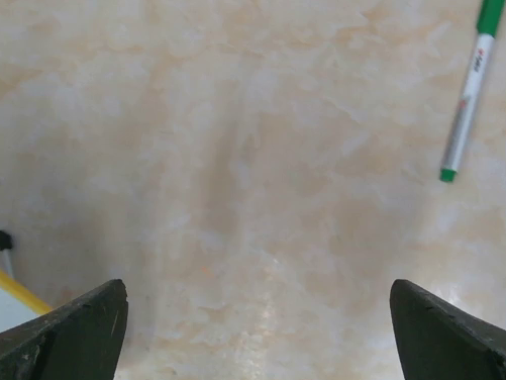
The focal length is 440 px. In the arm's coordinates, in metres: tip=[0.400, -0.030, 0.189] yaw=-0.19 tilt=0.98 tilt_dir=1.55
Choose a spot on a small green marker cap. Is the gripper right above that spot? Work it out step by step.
Small green marker cap: pixel (489, 10)
Going straight down, the gripper lands at: (321, 278)
Error right in the image ≈ 0.117 m
Error up in the image ≈ 0.178 m
Image right, in the arm's axes = (cos(yaw), sin(yaw)) = (cos(-0.19), sin(-0.19)) = (0.982, -0.189)
Image up, in the arm's axes = (-sin(yaw), cos(yaw)) = (0.189, 0.982)
Move = error right * image right + error up * image up = 0.117 * (0.982, -0.189) + 0.178 * (0.189, 0.982) = (0.149, 0.153) m
Goal = tip + move = (0.400, -0.030) + (0.149, 0.153) = (0.549, 0.123) m
Length of the move = sqrt(0.149^2 + 0.153^2) = 0.214 m
Lined up (within 0.02 m)? 0.214 >= 0.02, so no
